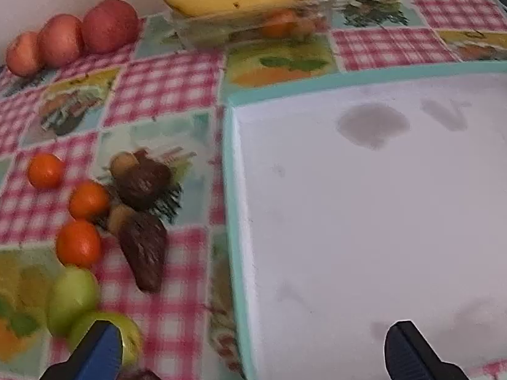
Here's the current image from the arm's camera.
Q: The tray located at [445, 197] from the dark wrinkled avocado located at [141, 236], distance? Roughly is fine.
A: The distance is about 21 cm.
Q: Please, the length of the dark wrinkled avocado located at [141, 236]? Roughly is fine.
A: 5 cm end to end.
